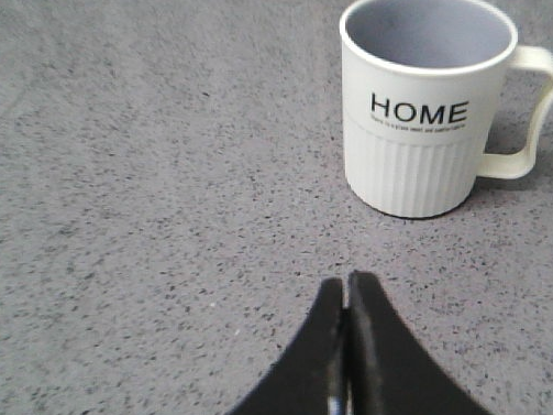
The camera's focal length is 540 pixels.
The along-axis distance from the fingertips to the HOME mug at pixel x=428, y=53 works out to 0.20 m.
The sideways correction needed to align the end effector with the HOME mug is 0.04 m to the right.
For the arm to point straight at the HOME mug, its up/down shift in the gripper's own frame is 0.03 m up.
